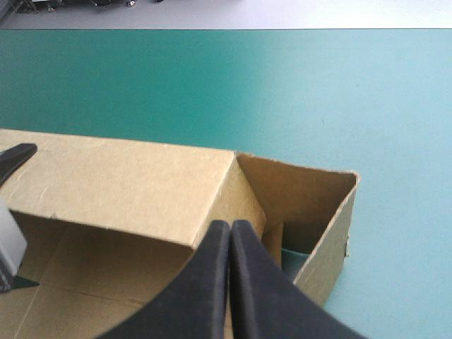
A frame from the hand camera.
Sideways distance, fingertips to the box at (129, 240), in cm?
=> left by 13.1
Please estimate how far the box lies ahead of the gripper tips along its pointing axis. (in cm)
=> 29.7
